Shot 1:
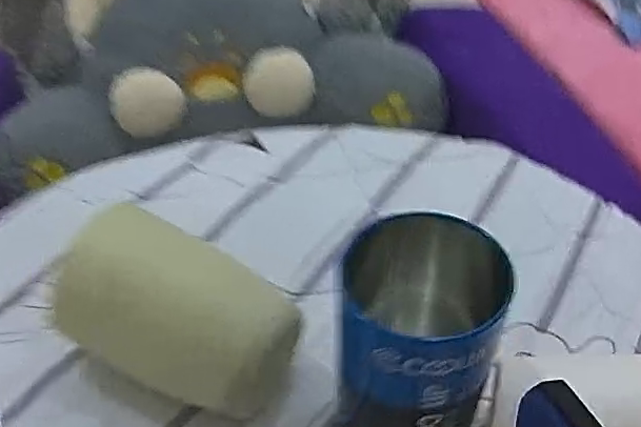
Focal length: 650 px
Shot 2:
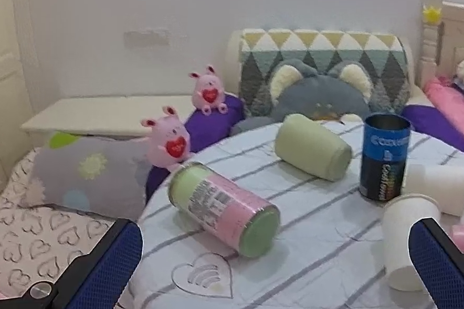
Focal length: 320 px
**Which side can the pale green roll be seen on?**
Right

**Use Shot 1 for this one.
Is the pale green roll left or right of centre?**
Left

